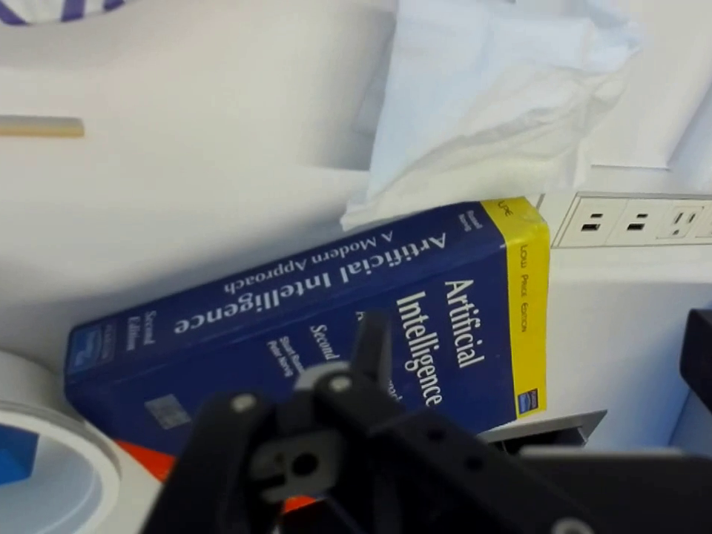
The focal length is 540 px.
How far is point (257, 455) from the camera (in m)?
0.10
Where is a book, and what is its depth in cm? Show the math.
Position in the image: (317, 304)
Opposite edges: (66, 346), (546, 312)
Apparent size = √((546 − 66)² + (346 − 312)²) = 481 px
True size ≈ 25.0 cm
Distance = focal length × true size / apparent size = 540 × 25.0 / 481 = 28.1 cm
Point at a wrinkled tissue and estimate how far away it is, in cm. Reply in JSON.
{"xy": [489, 104], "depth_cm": 26.8}
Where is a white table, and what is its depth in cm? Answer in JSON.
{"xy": [213, 110], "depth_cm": 22.6}
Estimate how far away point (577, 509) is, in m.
0.07
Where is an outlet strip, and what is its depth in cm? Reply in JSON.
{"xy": [656, 221], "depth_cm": 37.0}
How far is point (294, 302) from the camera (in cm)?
26.2
